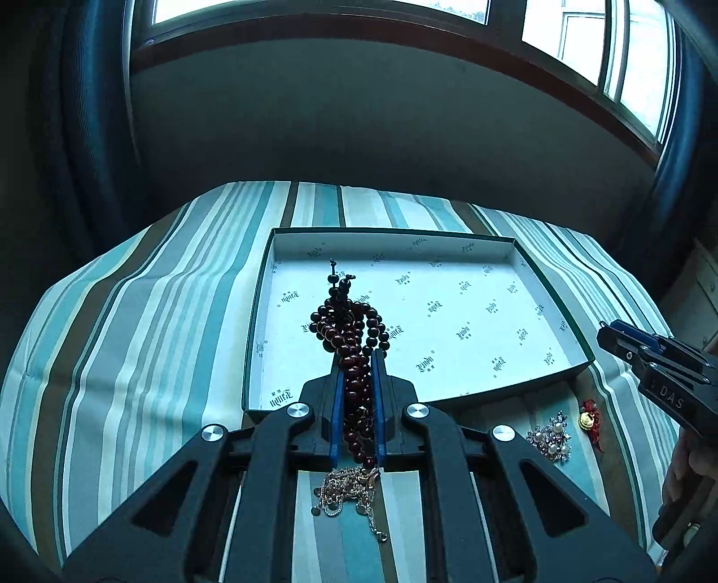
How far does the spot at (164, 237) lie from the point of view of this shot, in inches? Roughly 14.6 inches.
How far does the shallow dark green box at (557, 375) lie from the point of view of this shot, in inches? Roughly 7.8 inches.
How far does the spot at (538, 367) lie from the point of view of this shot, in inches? Roughly 9.4 inches.
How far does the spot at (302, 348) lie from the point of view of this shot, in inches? Roughly 9.3 inches.
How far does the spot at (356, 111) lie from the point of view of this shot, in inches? Roughly 23.4 inches.
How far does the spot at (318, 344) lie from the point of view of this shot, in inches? Roughly 9.4 inches.
